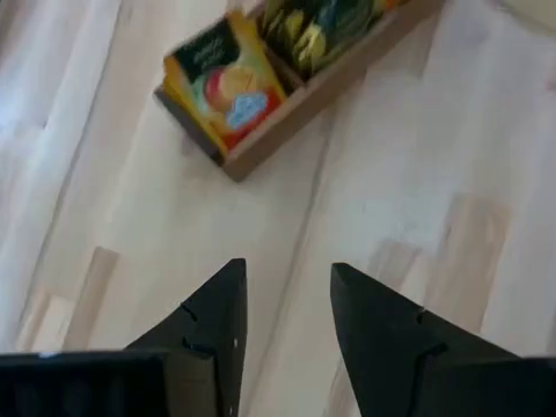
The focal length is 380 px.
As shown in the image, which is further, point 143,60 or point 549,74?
point 143,60

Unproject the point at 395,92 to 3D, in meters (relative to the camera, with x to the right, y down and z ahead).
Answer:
(0.093, -0.093, 0.303)

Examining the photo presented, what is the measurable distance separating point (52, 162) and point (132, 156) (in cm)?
7.7

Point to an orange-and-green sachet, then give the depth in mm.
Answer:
[221, 85], 249 mm

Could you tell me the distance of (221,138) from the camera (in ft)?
0.828

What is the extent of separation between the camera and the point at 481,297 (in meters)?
0.279

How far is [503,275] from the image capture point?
28.0 cm

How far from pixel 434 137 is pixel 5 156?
14.77 inches

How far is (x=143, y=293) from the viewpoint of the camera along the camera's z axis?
0.305m

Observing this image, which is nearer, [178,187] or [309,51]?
[309,51]

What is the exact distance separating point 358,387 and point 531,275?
25.5 centimetres

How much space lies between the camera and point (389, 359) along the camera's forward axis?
0.070m

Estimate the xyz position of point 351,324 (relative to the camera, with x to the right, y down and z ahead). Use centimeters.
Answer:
(1.7, 2.7, 8.9)

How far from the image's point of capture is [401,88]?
303 mm

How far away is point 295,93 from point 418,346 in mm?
223

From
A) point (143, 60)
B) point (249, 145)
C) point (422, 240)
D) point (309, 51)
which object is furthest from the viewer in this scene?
point (143, 60)

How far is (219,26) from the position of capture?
24.4 centimetres

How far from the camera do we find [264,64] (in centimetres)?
25.8
